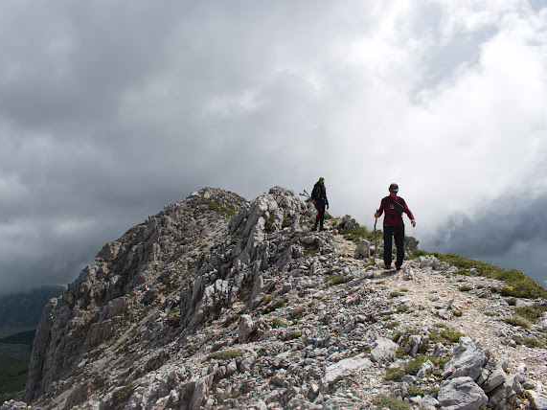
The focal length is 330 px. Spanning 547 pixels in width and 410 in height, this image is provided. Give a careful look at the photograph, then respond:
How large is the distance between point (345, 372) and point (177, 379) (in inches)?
292

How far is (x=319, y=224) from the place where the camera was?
90.9ft

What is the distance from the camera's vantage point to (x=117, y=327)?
3984 cm

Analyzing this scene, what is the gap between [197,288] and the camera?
26.0 meters

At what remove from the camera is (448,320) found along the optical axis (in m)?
11.8

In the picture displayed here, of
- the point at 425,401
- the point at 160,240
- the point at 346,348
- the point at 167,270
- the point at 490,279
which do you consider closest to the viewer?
the point at 425,401

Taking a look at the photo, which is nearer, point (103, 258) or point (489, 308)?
point (489, 308)

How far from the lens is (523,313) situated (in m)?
11.9

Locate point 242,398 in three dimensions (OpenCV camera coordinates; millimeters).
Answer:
(-998, 6308, 10639)

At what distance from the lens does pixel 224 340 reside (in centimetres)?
1672

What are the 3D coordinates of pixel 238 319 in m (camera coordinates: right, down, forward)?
(-2.12, 6.87, 19.60)

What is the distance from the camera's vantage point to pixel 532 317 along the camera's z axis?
11.7 m

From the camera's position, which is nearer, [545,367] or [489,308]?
[545,367]

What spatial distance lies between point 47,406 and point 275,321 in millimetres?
26424

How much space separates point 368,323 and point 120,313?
38110 millimetres

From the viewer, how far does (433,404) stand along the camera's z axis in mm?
7551

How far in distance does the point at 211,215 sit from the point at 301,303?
47147mm

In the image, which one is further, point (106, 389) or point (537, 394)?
point (106, 389)

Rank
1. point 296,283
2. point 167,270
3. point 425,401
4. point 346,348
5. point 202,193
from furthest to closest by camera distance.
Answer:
point 202,193, point 167,270, point 296,283, point 346,348, point 425,401

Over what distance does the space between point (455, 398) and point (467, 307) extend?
6.58 meters

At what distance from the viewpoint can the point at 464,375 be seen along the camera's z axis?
26.4 ft

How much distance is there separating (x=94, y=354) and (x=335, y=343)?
3414 cm

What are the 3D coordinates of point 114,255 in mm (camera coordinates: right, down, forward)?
(-30412, 9698, 62495)
